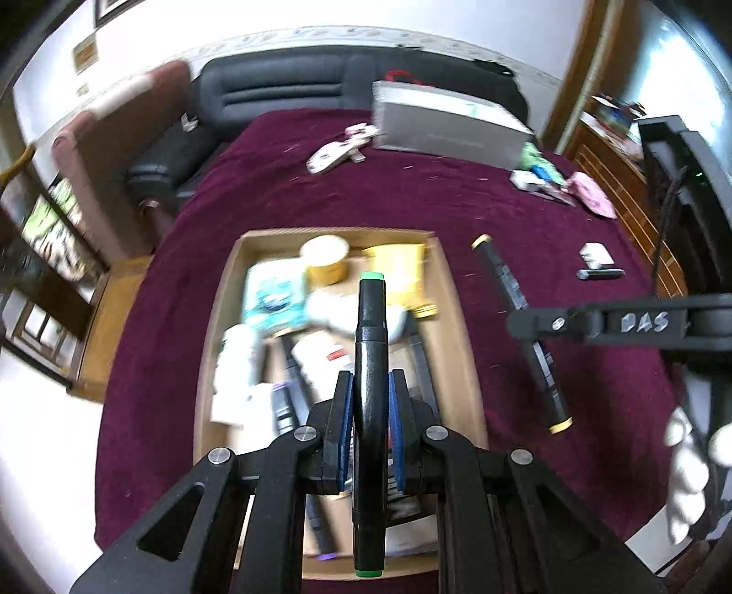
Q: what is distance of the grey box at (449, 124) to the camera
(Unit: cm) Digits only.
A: 39.3
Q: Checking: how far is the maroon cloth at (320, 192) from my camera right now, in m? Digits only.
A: 0.366
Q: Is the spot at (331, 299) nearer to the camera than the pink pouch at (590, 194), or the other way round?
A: spot at (331, 299)
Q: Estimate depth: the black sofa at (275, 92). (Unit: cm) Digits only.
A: 103.1
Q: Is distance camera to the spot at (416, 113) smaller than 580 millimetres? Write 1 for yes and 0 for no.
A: 1
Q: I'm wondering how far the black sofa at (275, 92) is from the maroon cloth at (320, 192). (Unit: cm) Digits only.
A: 120.2
